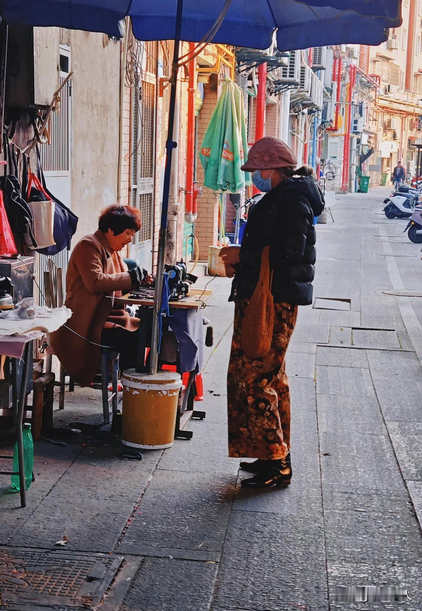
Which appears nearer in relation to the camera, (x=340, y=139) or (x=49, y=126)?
(x=49, y=126)

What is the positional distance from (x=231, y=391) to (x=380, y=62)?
75.0 meters

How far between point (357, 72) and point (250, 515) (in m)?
56.9

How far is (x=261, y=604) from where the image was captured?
3600 mm

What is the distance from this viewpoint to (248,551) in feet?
13.5

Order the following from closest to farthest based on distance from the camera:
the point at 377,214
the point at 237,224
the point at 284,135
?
the point at 237,224 < the point at 284,135 < the point at 377,214

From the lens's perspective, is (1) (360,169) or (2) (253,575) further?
(1) (360,169)

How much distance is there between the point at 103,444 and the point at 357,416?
218 cm

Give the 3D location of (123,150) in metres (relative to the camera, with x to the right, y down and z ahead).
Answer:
(-1.04, -1.85, 9.75)

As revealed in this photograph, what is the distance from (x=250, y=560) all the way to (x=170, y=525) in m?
0.55

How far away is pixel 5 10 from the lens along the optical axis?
5352mm

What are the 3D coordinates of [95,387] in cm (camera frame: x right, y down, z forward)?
(-92, 65, 650)

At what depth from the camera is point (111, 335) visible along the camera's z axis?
595 cm

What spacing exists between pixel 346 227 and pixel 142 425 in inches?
888

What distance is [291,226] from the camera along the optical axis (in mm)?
4789

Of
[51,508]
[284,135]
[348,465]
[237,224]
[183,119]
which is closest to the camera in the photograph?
[51,508]

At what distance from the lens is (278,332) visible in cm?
493

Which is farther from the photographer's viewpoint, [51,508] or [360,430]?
[360,430]

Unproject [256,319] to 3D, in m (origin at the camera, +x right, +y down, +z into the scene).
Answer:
(0.27, 0.08, 4.81)

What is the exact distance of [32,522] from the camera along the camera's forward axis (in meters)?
4.34

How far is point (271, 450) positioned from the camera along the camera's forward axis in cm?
499

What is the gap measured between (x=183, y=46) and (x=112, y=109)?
4.75 meters

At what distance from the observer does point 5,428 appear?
566 centimetres
